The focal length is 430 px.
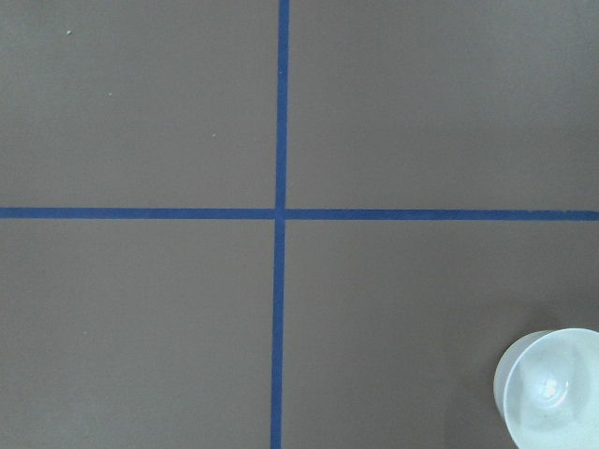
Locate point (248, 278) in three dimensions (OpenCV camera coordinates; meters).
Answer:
(-0.048, 0.049, 0.406)

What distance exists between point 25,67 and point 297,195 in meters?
0.28

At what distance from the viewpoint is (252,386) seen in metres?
0.40

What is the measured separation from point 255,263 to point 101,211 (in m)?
0.15

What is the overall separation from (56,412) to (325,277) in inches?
10.98

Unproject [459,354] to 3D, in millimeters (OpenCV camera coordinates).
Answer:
(149, 120, 406)

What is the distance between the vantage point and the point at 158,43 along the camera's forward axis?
41.2 centimetres

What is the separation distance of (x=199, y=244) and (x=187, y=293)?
0.153ft

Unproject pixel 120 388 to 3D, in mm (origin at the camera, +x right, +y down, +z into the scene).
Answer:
(-166, 151, 402)

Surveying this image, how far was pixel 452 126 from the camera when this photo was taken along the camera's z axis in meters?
0.41

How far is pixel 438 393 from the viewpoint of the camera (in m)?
0.41

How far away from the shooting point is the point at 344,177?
1.346 feet

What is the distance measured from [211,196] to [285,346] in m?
0.16

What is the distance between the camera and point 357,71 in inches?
16.26

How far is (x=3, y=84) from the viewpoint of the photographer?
41.0 centimetres

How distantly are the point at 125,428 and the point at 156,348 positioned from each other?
7.9cm

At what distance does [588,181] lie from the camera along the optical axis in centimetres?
41.2

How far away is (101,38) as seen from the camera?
41.1 cm
